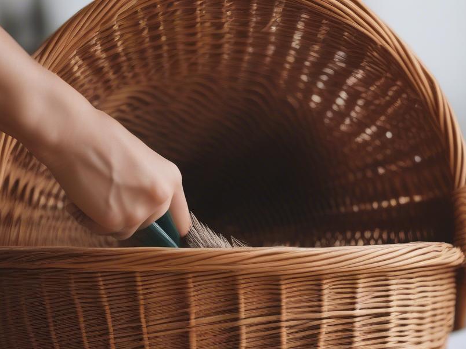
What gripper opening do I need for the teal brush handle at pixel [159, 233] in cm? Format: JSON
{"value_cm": 2.2}

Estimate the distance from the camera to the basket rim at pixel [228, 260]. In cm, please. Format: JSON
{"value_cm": 70.0}

